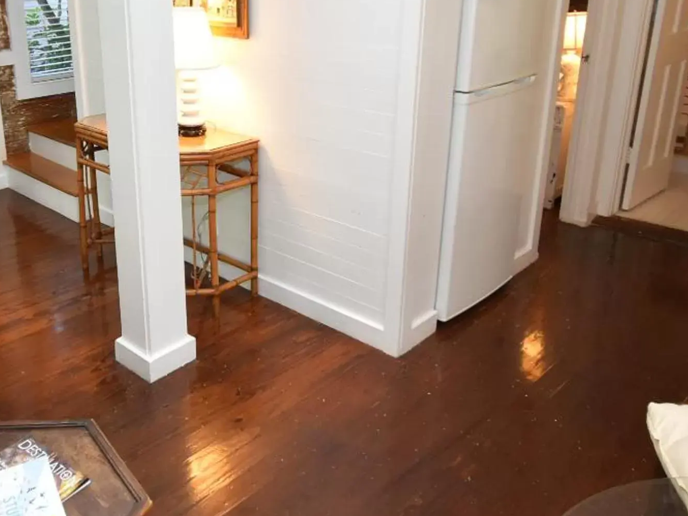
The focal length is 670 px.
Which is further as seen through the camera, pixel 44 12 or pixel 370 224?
pixel 44 12

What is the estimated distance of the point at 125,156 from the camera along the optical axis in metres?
2.26

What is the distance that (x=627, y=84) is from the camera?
392cm

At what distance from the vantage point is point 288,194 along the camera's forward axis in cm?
301

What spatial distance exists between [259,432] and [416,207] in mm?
1037

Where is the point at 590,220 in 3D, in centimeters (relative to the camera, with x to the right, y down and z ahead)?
(140, -25, 426)

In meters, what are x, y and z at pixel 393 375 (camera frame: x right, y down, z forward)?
(0.17, 0.44, 2.77)

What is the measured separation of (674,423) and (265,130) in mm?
1890

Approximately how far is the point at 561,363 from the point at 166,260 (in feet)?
5.35

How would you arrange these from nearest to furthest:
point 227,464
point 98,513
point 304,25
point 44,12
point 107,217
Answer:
point 98,513
point 227,464
point 304,25
point 107,217
point 44,12

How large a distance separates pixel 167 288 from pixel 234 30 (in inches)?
47.7

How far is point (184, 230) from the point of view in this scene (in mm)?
3482

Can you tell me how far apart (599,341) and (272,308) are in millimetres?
1391

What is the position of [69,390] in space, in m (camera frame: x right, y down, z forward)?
(-1.06, 0.51, 2.49)

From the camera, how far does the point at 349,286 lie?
9.64 feet

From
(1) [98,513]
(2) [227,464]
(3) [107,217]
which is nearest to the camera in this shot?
(1) [98,513]

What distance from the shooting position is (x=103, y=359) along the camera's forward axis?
2687 mm

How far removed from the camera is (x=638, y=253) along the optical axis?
3923 millimetres

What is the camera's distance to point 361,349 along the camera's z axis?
115 inches

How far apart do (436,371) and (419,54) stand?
4.07 ft

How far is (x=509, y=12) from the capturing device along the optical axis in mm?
2763

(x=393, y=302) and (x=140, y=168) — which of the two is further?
(x=393, y=302)
